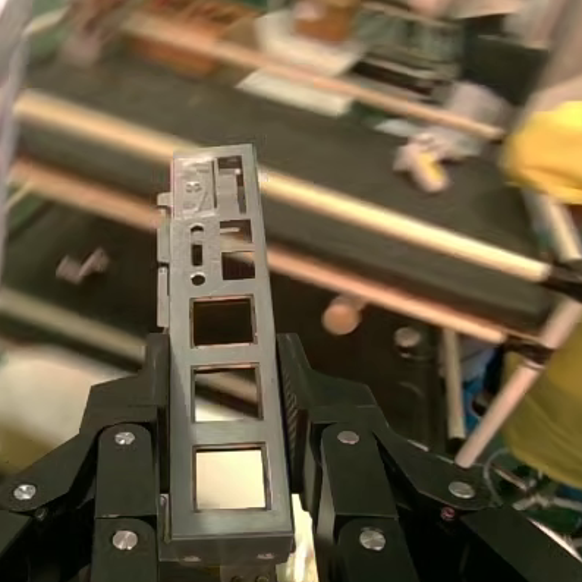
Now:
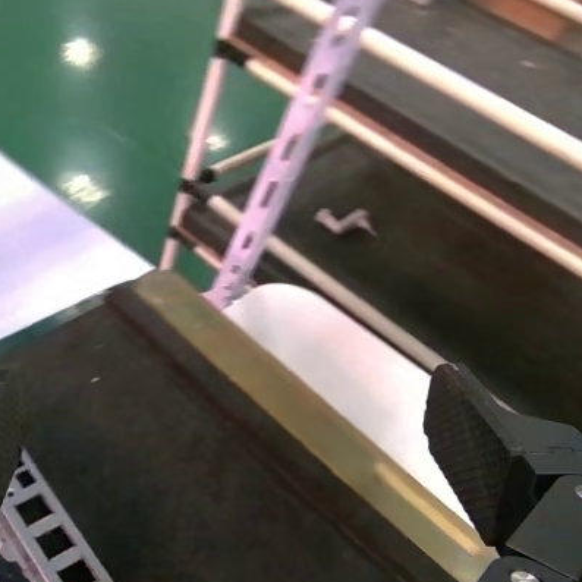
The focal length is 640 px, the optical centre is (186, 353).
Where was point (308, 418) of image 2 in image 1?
hidden
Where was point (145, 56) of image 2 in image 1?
out of view
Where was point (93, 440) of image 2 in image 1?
out of view
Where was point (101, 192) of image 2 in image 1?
out of view
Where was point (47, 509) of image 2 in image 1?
out of view
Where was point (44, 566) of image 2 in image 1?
out of view
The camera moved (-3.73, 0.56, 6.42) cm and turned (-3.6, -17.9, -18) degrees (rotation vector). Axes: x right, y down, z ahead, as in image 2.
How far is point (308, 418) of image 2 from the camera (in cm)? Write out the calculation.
In image 1: hidden, so can't triangulate
Depth by eye ≈ 44.5 cm
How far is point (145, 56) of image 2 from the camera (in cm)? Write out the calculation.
In image 1: out of view, so can't triangulate
Depth by eye ≈ 202.3 cm
